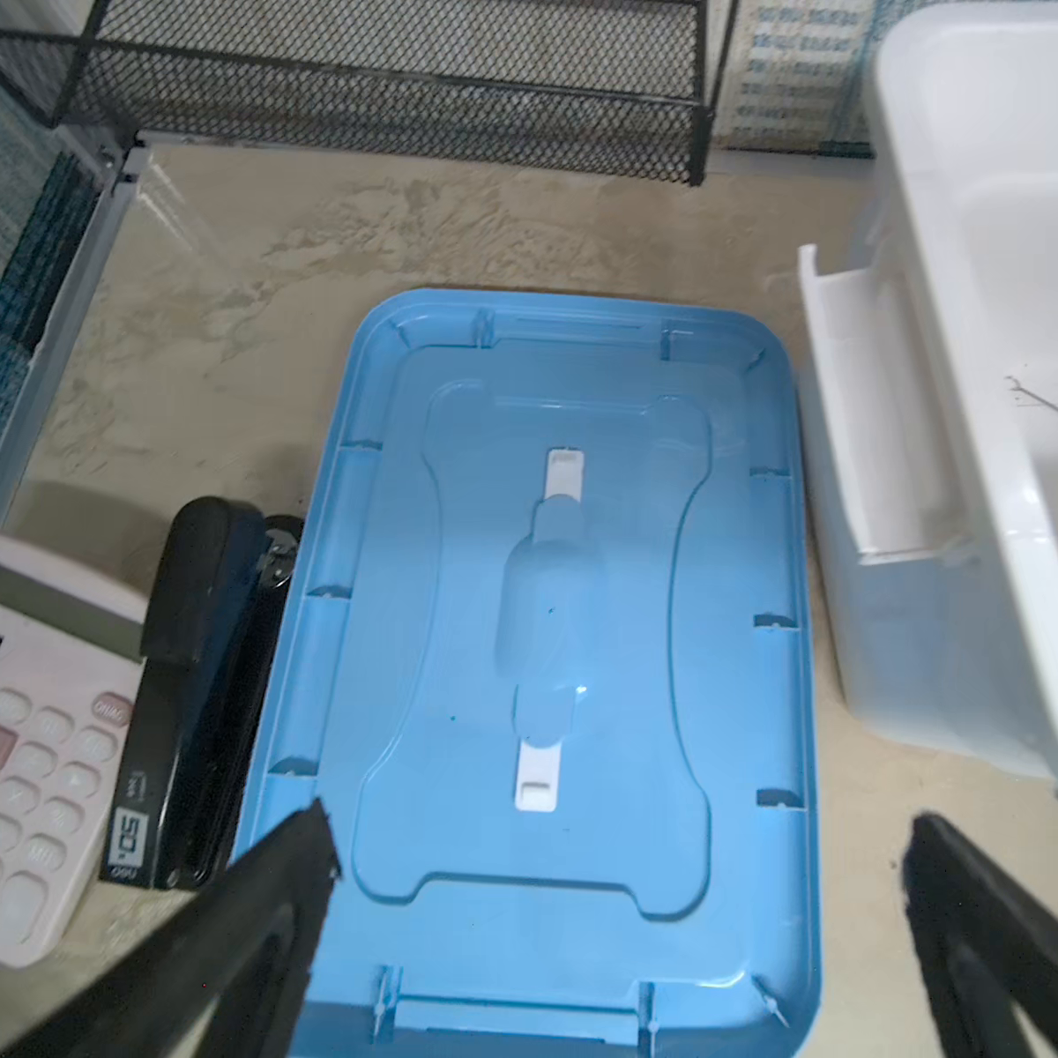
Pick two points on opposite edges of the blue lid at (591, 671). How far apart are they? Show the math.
True span ≈ 25.3 cm
Opposite edges: (273, 673), (810, 671)
Apparent span = √((810 − 273)² + (673 − 671)²) = 537 px
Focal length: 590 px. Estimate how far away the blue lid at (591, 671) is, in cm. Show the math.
Distance = focal length × true span ÷ apparent span = 590 × 25.3 ÷ 537 = 27.8 cm
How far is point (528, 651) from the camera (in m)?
0.286
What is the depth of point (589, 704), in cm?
28.0
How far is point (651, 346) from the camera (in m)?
0.344
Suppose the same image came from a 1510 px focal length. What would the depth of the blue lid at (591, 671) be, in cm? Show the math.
Distance = focal length × true span ÷ apparent span = 1510 × 25.3 ÷ 537 = 71.1 cm
